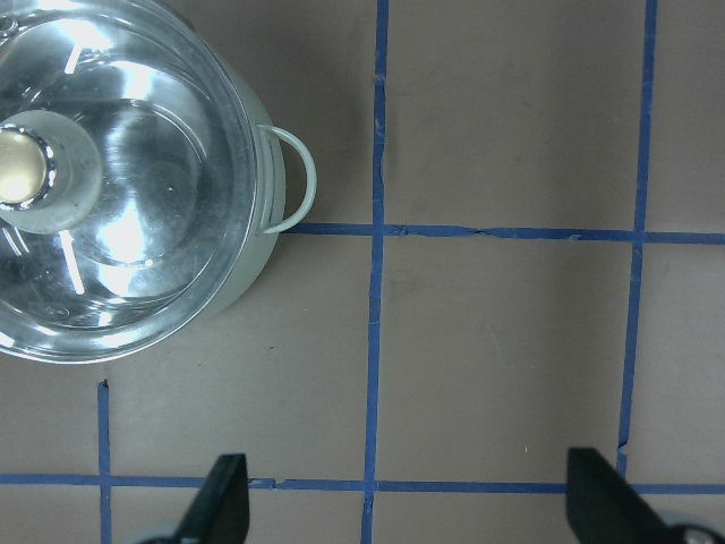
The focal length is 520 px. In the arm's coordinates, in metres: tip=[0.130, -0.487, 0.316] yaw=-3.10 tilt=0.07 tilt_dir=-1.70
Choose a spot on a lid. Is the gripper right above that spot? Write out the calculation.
Lid: pixel (127, 142)
Spot straight below the gripper: (375, 327)
Gap right in the image: about -0.178 m
Gap up in the image: about 0.149 m
Image right, in the arm's axes = (cos(yaw), sin(yaw)) = (cos(-3.10), sin(-3.10)) = (-0.999, -0.042)
Image up, in the arm's axes = (-sin(yaw), cos(yaw)) = (0.042, -0.999)
Move = gap right * image right + gap up * image up = -0.178 * (-0.999, -0.042) + 0.149 * (0.042, -0.999) = (0.184, -0.141) m
Target = tip + move = (0.130, -0.487) + (0.184, -0.141) = (0.314, -0.628) m
Length of the move = sqrt(0.184^2 + (-0.141)^2) = 0.232 m
Lined up (within 0.02 m)? 0.232 >= 0.02, so no
